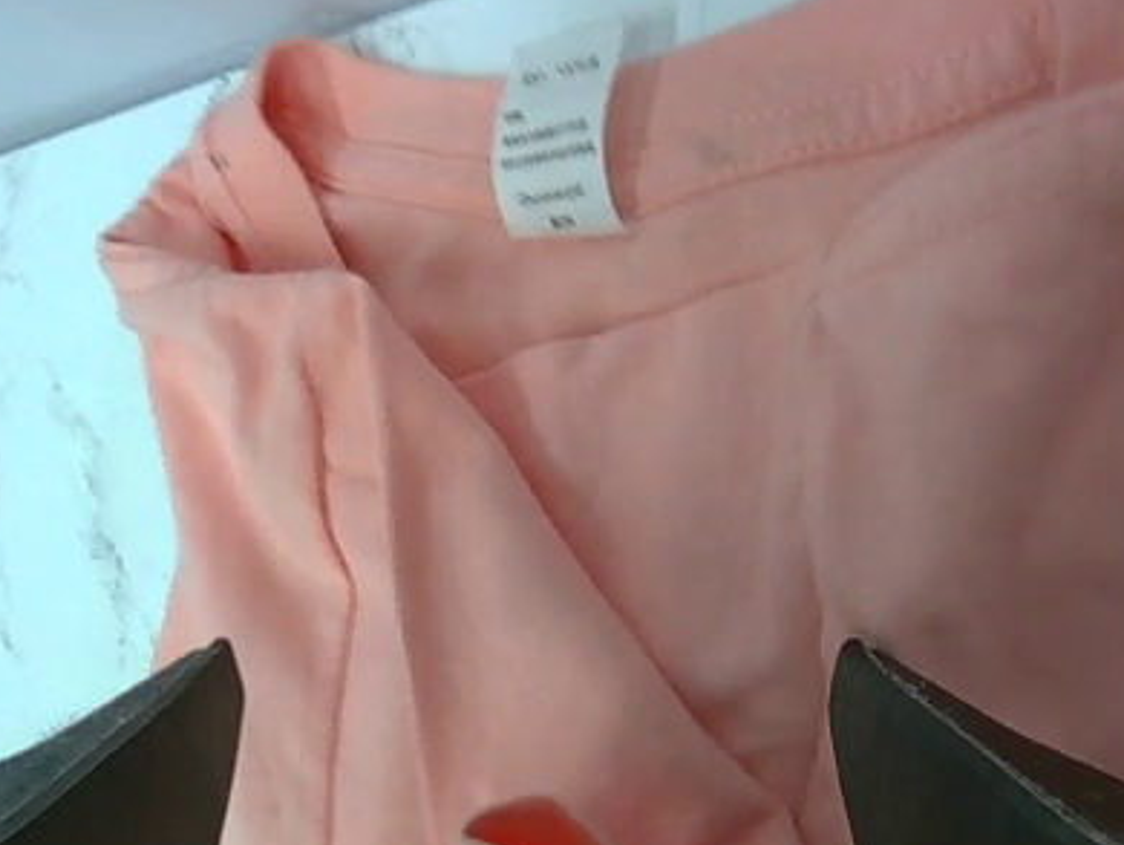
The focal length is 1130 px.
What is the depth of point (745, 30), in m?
0.181
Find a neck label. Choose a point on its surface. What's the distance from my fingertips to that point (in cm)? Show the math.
Where the fingertips would meet: pixel (533, 679), depth ≈ 14.9 cm
Neck label: pixel (563, 131), depth ≈ 19.6 cm
Ahead = object depth - fingertip depth = 19.6 - 14.9 = 4.7 cm
Right of the fingertips ≈ 0.5 cm
Down from the fingertips ≈ -8.9 cm
Total distance = √(ahead² + right² + down²) = √(4.7² + 0.5² + (-8.9)²) = 10.1 cm
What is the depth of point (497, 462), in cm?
18.2
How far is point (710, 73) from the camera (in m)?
0.185
